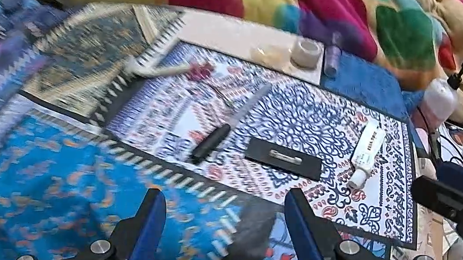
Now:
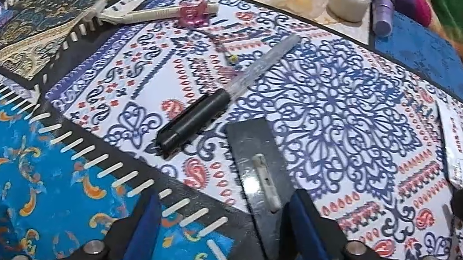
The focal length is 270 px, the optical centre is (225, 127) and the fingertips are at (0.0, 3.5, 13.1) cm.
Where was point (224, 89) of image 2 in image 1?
[227, 123]
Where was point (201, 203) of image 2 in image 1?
[221, 188]
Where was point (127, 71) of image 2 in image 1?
[162, 112]
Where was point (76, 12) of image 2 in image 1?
[108, 64]
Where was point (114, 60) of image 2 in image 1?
[150, 104]
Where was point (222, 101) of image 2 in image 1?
[227, 130]
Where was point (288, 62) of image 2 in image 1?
[263, 102]
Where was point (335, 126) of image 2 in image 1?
[295, 142]
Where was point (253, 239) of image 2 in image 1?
[252, 206]
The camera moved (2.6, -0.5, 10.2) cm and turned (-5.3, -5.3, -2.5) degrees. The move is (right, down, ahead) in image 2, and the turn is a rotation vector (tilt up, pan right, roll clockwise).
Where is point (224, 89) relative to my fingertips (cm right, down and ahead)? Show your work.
Match in image 1: (227, 123)
Lens distortion: small
Without the rotation = (227, 123) rotated by (5.3, 5.3, 2.5) degrees = (253, 98)
Disparity in x = 253 - 224 = 29 px
Pixels from centre = 253 - 225 = 28 px
Depth = (focal length × move right - pixels from centre × move ahead) / disparity = (270 × 2.6 - 28 × 10.2) / 29 = (702 - 285.6) / 29 = 416.4 / 29 = 14.4 cm
Right of the camera = (x - centre x) × depth / focal length = (224 - 225) × 14.4 / 270 = -0.1 cm
Down from the camera = (y - centre y) × depth / focal length = (89 - 127) × 14.4 / 270 = -2.0 cm
From the fingertips = (right, down, depth) - fingertips = (-0.1, -2.0, 14.4) - (0.0, 3.5, 13.1) = (-0.1, -5.5, 1.3) cm
Between the fingers? no
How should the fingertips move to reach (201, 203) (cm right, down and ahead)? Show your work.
Match in image 1: (221, 188)
Lens distortion: small
Without the rotation = (221, 188) rotated by (5.3, 5.3, 2.5) degrees = (244, 163)
Disparity in x = 244 - 201 = 43 px
Pixels from centre = 244 - 225 = 19 px
Depth = (focal length × move right - pixels from centre × move ahead) / disparity = (270 × 2.6 - 19 × 10.2) / 43 = (702 - 193.8) / 43 = 508.2 / 43 = 11.8 cm
Right of the camera = (x - centre x) × depth / focal length = (201 - 225) × 11.8 / 270 = -1.0 cm
Down from the camera = (y - centre y) × depth / focal length = (203 - 127) × 11.8 / 270 = 3.3 cm
From the fingertips = (right, down, depth) - fingertips = (-1.0, 3.3, 11.8) - (0.0, 3.5, 13.1) = (-1.0, -0.2, -1.3) cm
Between the fingers? yes
